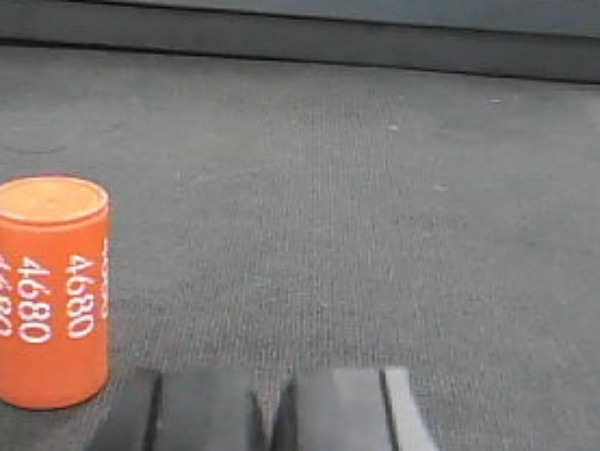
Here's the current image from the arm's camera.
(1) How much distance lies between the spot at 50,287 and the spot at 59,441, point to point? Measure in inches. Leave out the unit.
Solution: 2.3
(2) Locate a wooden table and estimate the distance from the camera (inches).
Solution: Not found.
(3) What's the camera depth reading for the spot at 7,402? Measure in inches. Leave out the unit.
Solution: 16.6
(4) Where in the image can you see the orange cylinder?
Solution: 48,293
